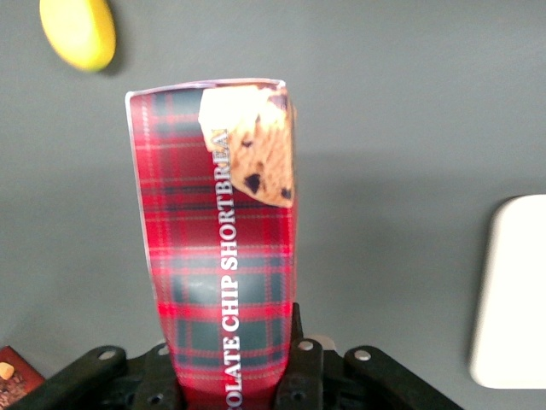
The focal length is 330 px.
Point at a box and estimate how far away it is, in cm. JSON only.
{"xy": [217, 223], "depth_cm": 7.7}
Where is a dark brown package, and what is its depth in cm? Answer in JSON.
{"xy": [14, 372], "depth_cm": 41.4}
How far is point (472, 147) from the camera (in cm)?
33.8
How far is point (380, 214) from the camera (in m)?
0.357
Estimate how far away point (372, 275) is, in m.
0.379
